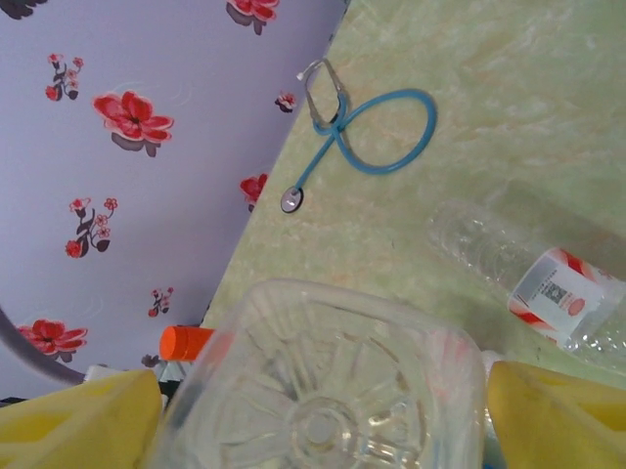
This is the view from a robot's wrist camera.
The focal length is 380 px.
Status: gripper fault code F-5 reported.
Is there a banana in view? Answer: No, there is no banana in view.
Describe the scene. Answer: Yellow gripper jaws are at the bottom of the view, with a clear container between them. A stethoscope and a clear bottle lie on a pale green marbled surface. To the left is a pale surface with a red floral pattern.
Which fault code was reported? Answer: Fault code F-5
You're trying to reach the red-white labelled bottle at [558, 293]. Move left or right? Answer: right
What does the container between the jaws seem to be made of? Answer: It seems to be made of clear plastic.
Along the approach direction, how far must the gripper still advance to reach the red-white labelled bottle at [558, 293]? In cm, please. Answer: 16.1
